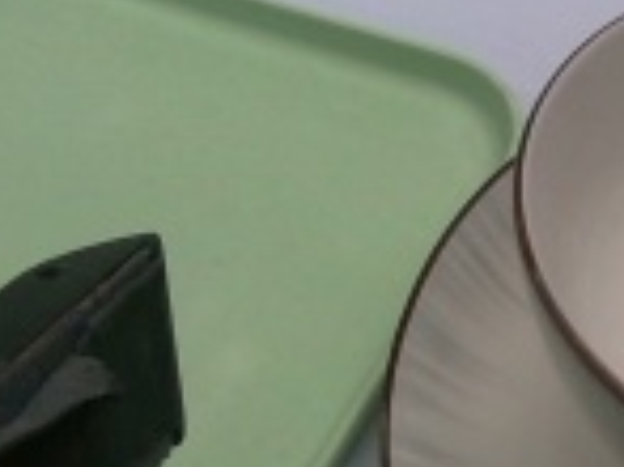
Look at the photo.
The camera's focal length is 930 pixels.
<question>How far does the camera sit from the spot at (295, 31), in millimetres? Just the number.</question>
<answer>293</answer>
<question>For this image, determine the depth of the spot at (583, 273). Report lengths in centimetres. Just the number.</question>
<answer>18.1</answer>
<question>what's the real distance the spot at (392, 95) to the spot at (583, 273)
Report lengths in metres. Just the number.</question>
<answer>0.108</answer>
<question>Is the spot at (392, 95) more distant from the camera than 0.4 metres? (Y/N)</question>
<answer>N</answer>
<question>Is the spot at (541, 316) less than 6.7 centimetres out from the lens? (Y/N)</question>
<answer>N</answer>
